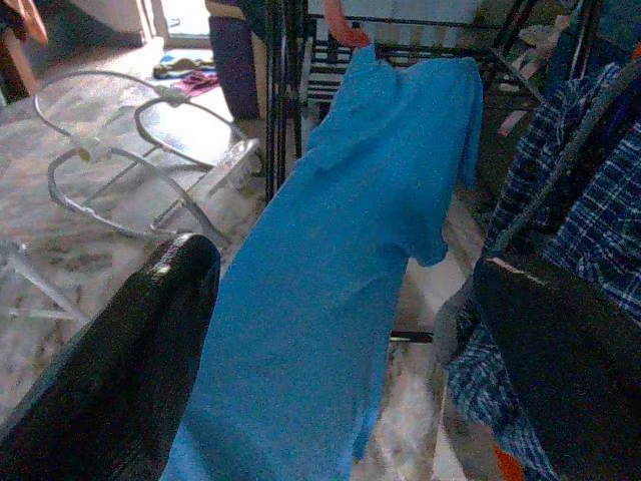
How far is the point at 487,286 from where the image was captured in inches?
3.77

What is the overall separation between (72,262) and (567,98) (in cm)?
116.3

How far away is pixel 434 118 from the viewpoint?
32.3 centimetres

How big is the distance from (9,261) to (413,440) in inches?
30.09

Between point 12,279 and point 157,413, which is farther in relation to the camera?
point 12,279

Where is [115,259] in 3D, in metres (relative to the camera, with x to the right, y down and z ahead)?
(-0.569, 0.050, 1.111)

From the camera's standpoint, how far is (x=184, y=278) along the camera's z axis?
0.078 m

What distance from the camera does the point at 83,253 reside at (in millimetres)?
1118

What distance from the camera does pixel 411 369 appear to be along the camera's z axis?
915mm

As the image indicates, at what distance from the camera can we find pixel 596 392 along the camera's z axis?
63mm

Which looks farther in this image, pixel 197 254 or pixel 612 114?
pixel 612 114

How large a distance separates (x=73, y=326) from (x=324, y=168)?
0.903m

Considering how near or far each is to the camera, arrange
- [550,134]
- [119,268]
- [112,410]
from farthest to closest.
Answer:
[119,268], [550,134], [112,410]

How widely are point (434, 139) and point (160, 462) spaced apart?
30.7cm

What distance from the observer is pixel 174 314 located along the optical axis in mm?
72

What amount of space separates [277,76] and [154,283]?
2.504 ft

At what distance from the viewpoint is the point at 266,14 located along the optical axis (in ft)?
2.350

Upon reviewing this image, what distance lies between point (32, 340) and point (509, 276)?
1085 mm

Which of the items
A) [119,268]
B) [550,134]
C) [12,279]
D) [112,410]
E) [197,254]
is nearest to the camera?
[112,410]

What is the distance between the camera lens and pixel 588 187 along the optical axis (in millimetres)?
296

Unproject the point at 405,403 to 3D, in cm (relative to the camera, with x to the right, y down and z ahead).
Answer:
(16.9, 34.1, 85.9)

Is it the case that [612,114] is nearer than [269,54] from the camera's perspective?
Yes

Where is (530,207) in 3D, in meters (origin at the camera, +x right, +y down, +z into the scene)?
(0.188, -0.030, 0.373)
